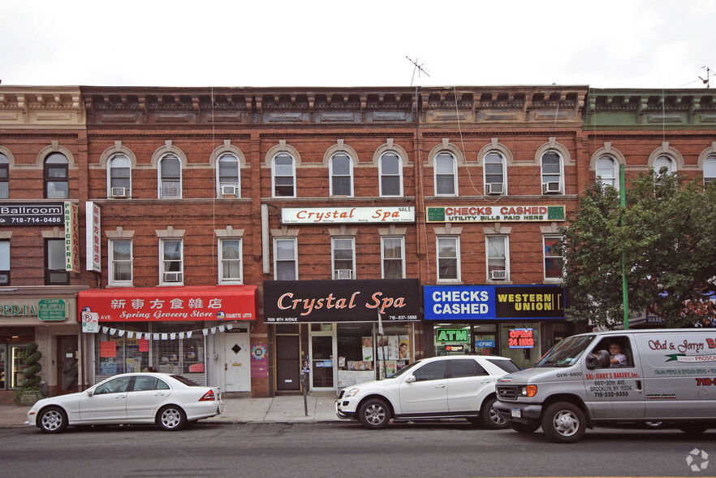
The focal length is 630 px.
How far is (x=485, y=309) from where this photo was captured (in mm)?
20906

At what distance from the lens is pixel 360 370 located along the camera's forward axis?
21.1m

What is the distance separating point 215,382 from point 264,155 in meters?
7.69

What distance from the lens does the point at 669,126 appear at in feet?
73.5

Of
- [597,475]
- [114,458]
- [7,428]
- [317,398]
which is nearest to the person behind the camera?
[597,475]

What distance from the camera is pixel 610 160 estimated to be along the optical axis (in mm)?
22359

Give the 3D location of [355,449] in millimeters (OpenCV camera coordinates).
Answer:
(-35, 3584, 10844)

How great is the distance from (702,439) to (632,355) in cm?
204

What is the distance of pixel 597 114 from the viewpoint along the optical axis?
2231cm

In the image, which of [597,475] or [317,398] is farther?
[317,398]

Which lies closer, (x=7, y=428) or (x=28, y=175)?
(x=7, y=428)

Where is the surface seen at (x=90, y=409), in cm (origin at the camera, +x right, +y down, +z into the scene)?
(-594, 378, 1409)

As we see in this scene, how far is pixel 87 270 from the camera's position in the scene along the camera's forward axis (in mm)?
20203

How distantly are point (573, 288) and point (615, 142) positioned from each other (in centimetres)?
619

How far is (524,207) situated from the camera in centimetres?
2164

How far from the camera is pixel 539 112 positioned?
22219 millimetres

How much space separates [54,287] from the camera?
2027 cm

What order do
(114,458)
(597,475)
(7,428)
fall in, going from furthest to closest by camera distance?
(7,428), (114,458), (597,475)

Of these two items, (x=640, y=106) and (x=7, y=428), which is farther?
(x=640, y=106)

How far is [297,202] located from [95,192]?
6.70m

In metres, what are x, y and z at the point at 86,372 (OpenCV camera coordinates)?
(-8.73, 4.30, 20.42)

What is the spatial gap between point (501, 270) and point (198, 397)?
11.4m

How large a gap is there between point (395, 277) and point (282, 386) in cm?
525
